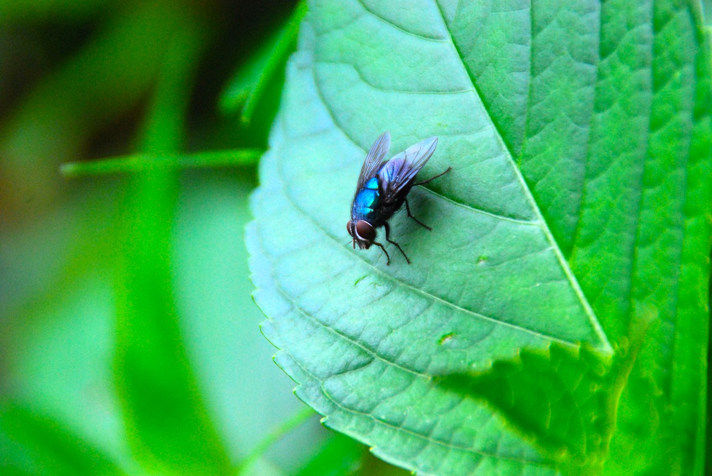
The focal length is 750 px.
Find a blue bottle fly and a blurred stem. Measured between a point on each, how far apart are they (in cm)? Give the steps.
Blue bottle fly: at (386, 191), depth ≈ 6.5 cm
Blurred stem: at (164, 162), depth ≈ 8.0 cm
Offset in the image plane ≈ 2.4 cm
Depth offset = 8.0 − 6.5 = 1.5 cm
Straight-line distance = √(offset in the image plane² + depth offset²) = √(2.4² + 1.5²) = 2.8 cm
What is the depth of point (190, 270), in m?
0.104
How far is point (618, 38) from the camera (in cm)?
5.3
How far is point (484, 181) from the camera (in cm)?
5.5
